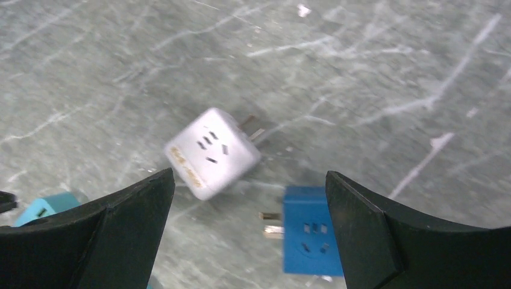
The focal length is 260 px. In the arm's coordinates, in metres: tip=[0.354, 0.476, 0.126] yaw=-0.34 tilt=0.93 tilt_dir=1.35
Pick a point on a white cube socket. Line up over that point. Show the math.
White cube socket: pixel (211, 153)
Spot straight below the gripper: (273, 167)
Gap right in the picture ≈ -0.042 m
Gap up in the picture ≈ 0.013 m
Picture right, in the arm's axes = (cos(yaw), sin(yaw)) = (cos(-0.34), sin(-0.34)) = (0.943, -0.333)
Picture up, in the arm's axes = (-sin(yaw), cos(yaw)) = (0.333, 0.943)
Move = gap right × picture right + gap up × picture up = -0.042 × (0.943, -0.333) + 0.013 × (0.333, 0.943) = (-0.035, 0.026) m
Goal = tip + move = (0.354, 0.476) + (-0.035, 0.026) = (0.319, 0.502) m
Distance to move = √((-0.035)² + 0.026²) = 0.044 m
Lined up before the move (within 0.02 m)? 0.044 ≥ 0.02, so no
